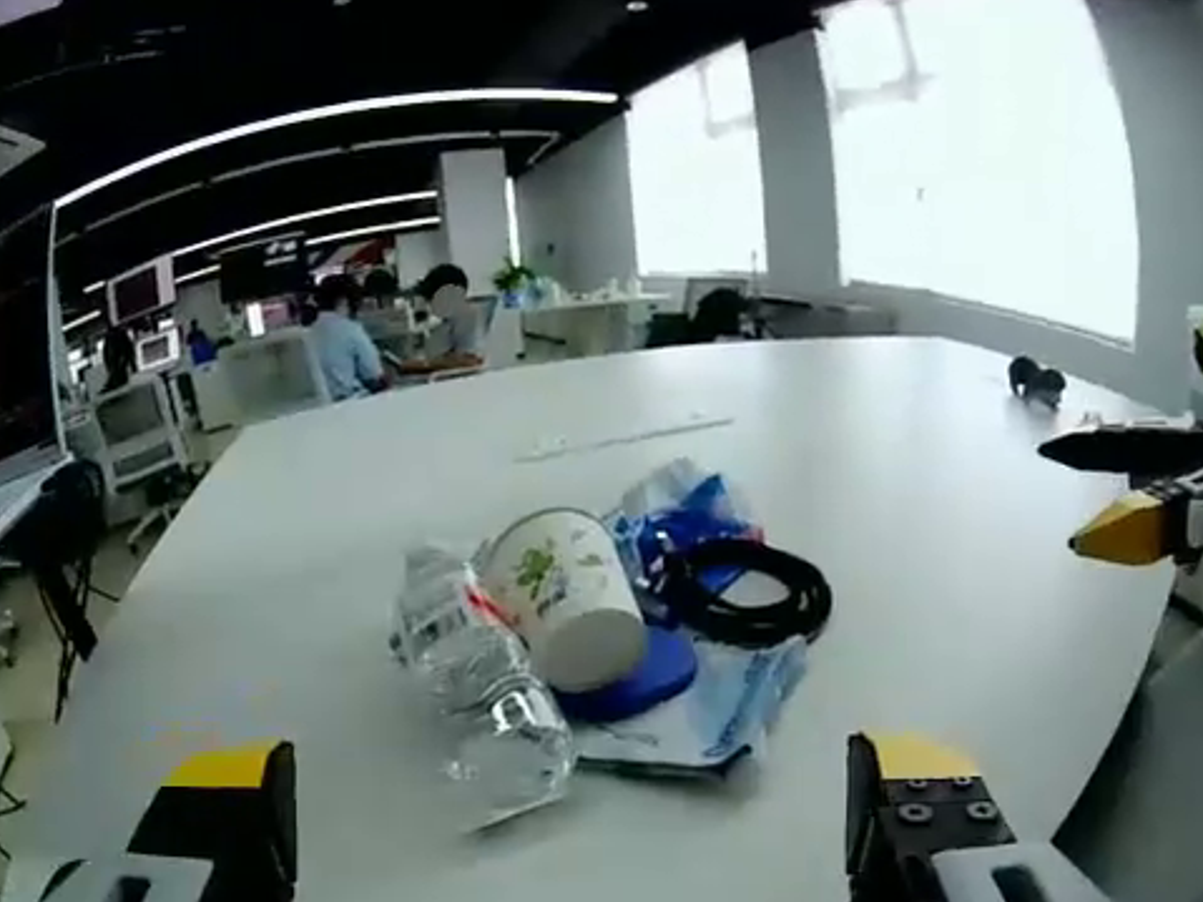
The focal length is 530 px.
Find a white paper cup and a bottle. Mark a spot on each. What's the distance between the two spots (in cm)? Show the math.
White paper cup: pixel (556, 574), depth ≈ 25.0 cm
Bottle: pixel (511, 744), depth ≈ 20.6 cm
Gap across the image ≈ 7.0 cm
Depth gap = 25.0 − 20.6 = 4.4 cm
Distance = √(gap across the image² + depth gap²) = √(7.0² + 4.4²) = 8.3 cm
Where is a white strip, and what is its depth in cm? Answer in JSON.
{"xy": [488, 91], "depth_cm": 315.1}
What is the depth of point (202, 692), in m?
0.28
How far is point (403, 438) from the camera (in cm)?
74.1
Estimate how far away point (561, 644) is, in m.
0.23
